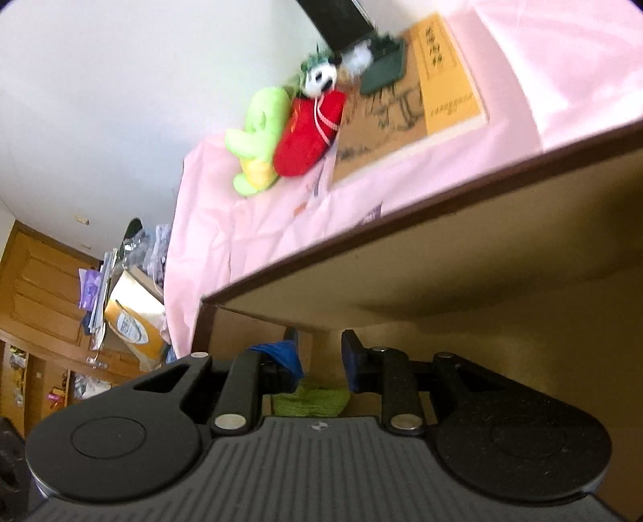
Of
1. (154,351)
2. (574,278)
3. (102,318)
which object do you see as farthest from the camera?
(102,318)

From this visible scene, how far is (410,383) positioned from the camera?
72 mm

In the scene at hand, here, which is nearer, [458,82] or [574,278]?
[574,278]

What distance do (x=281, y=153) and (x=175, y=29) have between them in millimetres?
313

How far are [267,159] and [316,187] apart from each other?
11.3 centimetres

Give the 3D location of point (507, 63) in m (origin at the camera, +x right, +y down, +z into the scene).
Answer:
(0.174, -0.186, 0.193)

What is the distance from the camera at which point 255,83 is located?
0.464m

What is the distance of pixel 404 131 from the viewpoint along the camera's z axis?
268mm

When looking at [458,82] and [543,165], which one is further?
[458,82]

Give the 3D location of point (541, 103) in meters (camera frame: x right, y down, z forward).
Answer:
(0.172, -0.123, 0.162)

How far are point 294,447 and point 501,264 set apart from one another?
0.119 meters

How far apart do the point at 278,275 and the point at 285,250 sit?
0.671 ft

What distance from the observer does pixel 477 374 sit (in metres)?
0.072

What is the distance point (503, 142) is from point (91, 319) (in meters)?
1.125

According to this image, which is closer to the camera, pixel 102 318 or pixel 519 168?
pixel 519 168

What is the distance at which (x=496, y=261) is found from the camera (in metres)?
0.119

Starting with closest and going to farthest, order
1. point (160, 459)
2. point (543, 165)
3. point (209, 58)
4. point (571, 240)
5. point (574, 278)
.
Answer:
point (160, 459)
point (543, 165)
point (571, 240)
point (574, 278)
point (209, 58)

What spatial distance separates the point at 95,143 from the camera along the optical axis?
0.625 metres

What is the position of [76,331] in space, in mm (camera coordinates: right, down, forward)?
(-1737, 498, 1533)

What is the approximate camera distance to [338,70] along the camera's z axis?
13.62 inches

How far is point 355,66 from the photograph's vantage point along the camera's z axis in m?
0.353

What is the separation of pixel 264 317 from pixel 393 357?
0.165 meters

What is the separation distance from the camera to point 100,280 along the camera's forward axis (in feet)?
2.791
